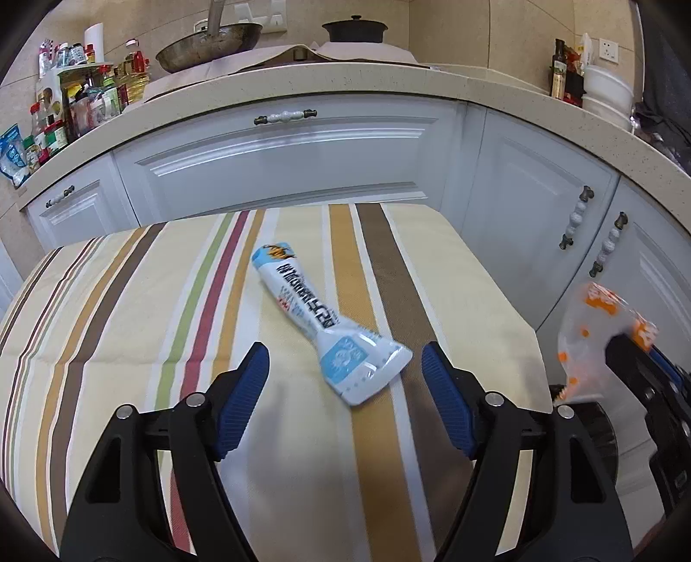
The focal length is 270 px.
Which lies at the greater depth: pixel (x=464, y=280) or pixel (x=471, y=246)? I'd go with pixel (x=471, y=246).
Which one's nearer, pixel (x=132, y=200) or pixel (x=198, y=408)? Pixel (x=198, y=408), I think.
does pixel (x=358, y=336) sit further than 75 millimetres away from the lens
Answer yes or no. yes
